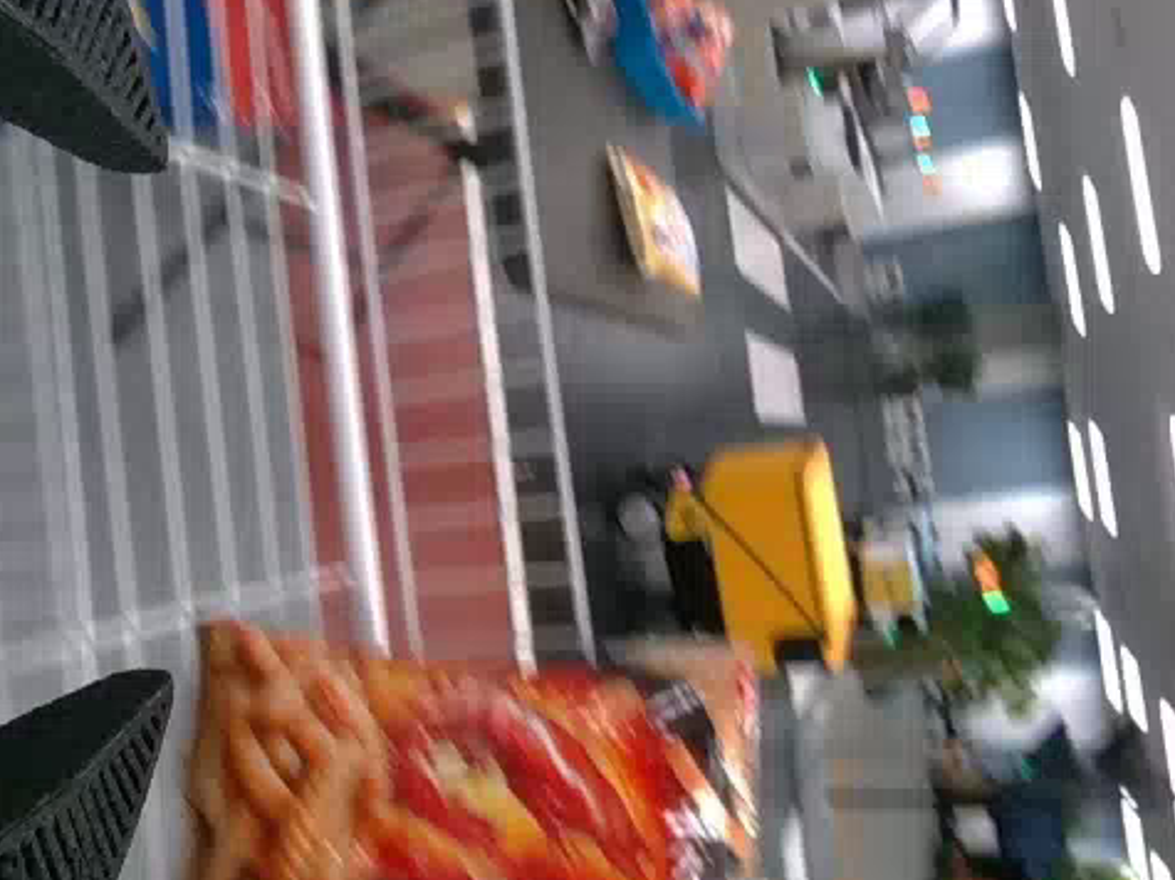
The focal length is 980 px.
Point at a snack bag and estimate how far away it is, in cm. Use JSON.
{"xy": [434, 836], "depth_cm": 29.7}
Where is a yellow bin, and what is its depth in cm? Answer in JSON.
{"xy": [763, 510], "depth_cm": 327.0}
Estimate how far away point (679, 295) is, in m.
1.619
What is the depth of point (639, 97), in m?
1.590
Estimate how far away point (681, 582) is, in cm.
342.9
